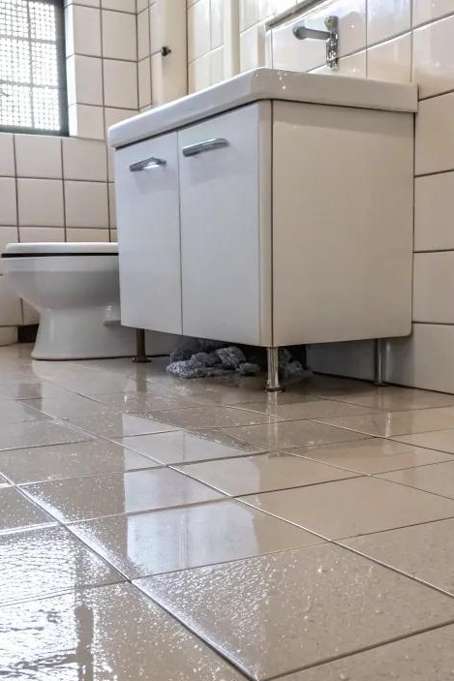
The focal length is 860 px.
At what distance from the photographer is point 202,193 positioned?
230cm

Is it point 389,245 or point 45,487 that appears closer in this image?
point 45,487

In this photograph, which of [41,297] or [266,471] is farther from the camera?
[41,297]

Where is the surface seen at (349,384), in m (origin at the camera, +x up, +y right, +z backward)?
(-0.12, 0.34, -2.38)

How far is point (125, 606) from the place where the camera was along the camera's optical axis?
778 mm

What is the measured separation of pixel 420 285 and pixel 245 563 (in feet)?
4.82

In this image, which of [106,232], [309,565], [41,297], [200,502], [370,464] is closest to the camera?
[309,565]

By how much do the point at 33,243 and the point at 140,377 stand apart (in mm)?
850

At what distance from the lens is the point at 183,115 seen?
237cm

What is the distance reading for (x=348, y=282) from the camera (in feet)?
7.07

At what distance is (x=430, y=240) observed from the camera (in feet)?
7.16

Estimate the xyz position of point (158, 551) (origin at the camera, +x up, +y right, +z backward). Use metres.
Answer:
(-0.23, -0.08, -0.94)

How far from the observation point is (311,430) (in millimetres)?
1652

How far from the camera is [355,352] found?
2492mm

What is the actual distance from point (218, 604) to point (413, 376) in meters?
1.58

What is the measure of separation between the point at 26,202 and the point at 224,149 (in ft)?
5.84

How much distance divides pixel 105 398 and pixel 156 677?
4.97ft

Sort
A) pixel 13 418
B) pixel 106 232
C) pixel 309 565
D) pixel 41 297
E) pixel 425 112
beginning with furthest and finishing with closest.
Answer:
1. pixel 106 232
2. pixel 41 297
3. pixel 425 112
4. pixel 13 418
5. pixel 309 565

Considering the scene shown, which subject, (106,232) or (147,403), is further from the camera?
(106,232)

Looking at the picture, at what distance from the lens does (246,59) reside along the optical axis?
305cm

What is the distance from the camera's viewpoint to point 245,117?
6.87 feet

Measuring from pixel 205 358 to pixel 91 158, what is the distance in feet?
5.55

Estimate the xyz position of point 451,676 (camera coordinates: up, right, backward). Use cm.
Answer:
(-25, 17, -61)
